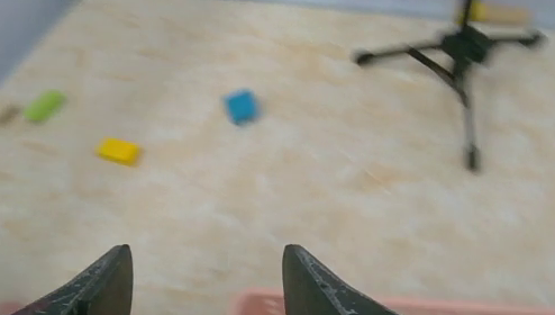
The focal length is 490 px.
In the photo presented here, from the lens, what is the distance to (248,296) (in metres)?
0.344

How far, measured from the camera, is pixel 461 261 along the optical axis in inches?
16.93

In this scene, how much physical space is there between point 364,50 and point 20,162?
0.450 m

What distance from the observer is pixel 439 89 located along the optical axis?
21.94 inches

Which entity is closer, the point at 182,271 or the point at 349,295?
the point at 349,295

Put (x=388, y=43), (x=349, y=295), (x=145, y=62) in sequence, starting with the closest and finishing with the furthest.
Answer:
(x=349, y=295)
(x=388, y=43)
(x=145, y=62)

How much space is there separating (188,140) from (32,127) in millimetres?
231

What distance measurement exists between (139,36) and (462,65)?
17.29 inches

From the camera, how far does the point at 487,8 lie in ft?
2.040

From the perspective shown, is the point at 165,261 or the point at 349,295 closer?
the point at 349,295

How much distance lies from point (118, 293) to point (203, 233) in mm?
372

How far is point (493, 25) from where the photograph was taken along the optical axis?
0.613 m

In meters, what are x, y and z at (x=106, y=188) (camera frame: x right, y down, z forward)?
(-0.195, 0.035, 0.534)

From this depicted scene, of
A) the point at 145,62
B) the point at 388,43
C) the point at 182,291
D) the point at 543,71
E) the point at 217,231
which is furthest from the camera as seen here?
the point at 145,62

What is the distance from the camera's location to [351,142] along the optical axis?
52.7 cm

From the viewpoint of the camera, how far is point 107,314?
0.333 ft

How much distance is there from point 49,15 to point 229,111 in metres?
0.476

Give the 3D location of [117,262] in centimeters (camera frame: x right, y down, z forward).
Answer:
(-4.0, 2.6, 11.6)

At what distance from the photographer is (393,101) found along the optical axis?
555 mm

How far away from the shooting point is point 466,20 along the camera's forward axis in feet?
1.593

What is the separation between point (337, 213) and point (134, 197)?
8.65 inches

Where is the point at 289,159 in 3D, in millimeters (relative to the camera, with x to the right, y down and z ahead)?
(11, 2, 524)

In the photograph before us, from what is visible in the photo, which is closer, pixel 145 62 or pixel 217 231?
pixel 217 231
